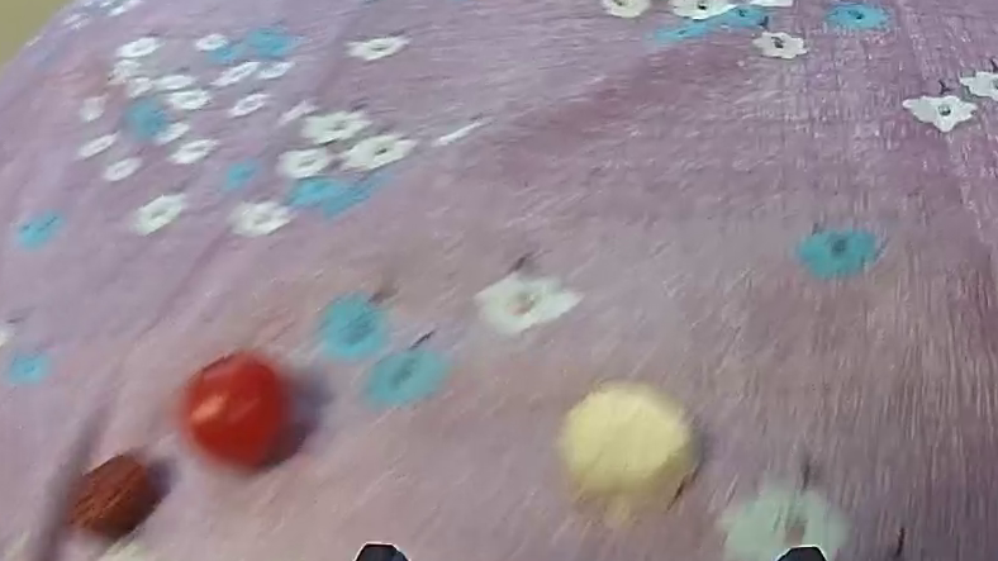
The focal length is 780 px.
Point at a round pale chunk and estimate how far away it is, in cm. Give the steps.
Position in the image: (628, 447)
Endpoints: (563, 418), (689, 480)
Size in pixels = sqrt((689 - 563)**2 + (480 - 418)**2) = 140 px
Real size ~ 3.1 cm
Depth = focal length * real size / size in pixels = 780 * 3.1 / 140 = 17.3 cm
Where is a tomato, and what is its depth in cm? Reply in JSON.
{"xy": [236, 409], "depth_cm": 18.0}
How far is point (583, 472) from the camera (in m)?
0.163
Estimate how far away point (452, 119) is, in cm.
28.3
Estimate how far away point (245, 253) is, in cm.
25.0
